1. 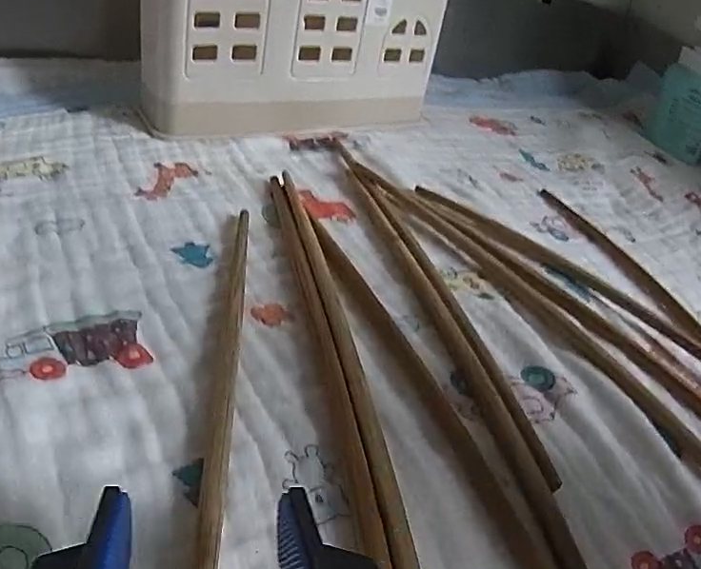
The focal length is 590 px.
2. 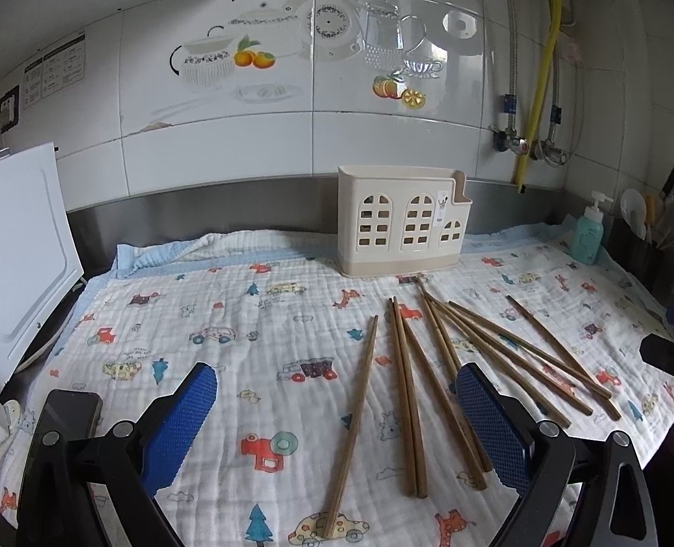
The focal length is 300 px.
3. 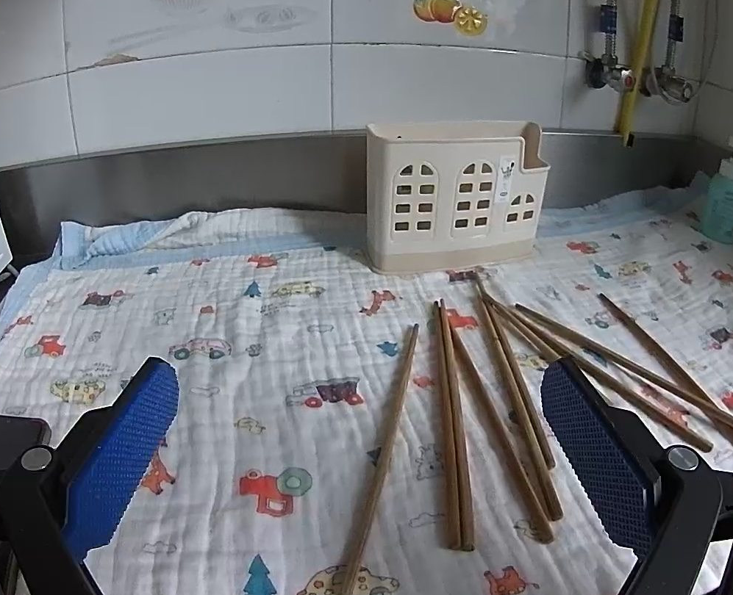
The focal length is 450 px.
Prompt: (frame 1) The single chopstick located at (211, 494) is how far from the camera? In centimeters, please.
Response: 15.0 cm

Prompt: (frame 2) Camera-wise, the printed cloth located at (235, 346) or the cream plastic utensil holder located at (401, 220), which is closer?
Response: the printed cloth

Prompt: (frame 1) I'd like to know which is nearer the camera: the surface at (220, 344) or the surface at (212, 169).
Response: the surface at (220, 344)

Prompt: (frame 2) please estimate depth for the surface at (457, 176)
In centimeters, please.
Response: 42.3 cm

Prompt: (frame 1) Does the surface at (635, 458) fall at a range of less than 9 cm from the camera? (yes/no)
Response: no

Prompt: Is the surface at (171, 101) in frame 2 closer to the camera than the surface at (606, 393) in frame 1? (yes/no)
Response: no

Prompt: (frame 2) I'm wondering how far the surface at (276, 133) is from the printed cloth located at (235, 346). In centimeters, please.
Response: 33.8 cm

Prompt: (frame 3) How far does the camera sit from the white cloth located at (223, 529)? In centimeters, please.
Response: 22.7 cm

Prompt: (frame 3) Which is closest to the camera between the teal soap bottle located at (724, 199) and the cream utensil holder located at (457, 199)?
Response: the cream utensil holder

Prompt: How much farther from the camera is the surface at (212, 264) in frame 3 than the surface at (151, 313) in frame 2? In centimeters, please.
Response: 14.5 cm

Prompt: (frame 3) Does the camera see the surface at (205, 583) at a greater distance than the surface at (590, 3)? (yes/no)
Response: no

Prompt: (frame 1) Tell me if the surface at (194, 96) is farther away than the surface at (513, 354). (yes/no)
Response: yes

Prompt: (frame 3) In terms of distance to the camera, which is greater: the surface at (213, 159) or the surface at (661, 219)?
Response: the surface at (661, 219)

